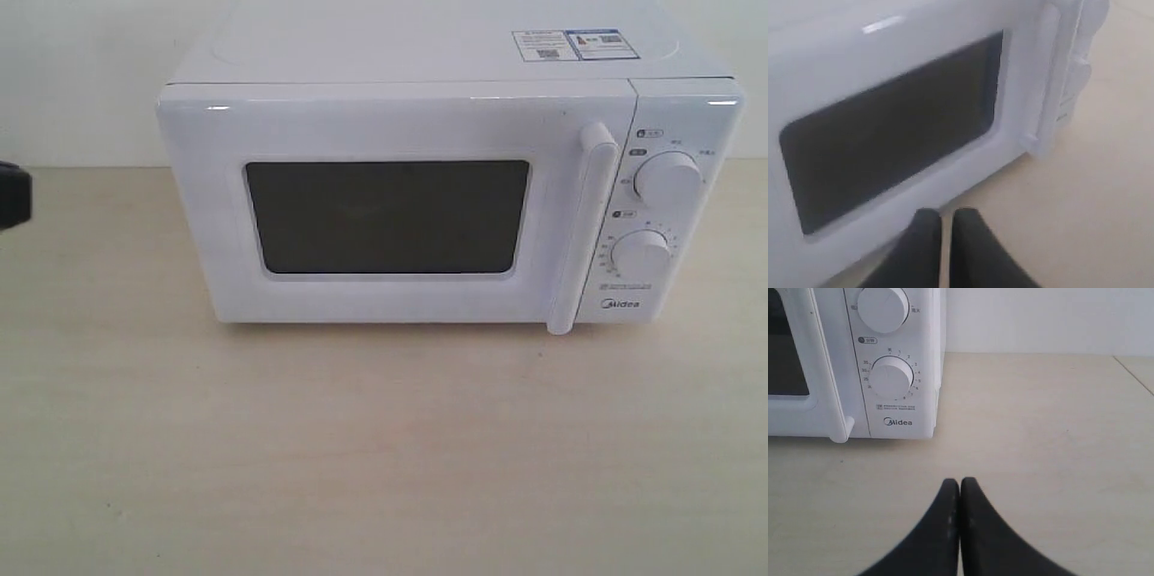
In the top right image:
[INFO] the vertical white bar handle located at (1053, 66) camera range: 489mm
[INFO] pixel (795, 102) distance from viewpoint: 318mm
[INFO] closer to camera (pixel (829, 131) vs pixel (1081, 62)): pixel (829, 131)
